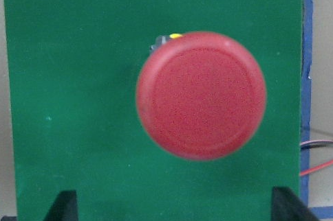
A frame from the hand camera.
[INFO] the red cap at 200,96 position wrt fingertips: Right: 0in, up: 2in, back: 0in.
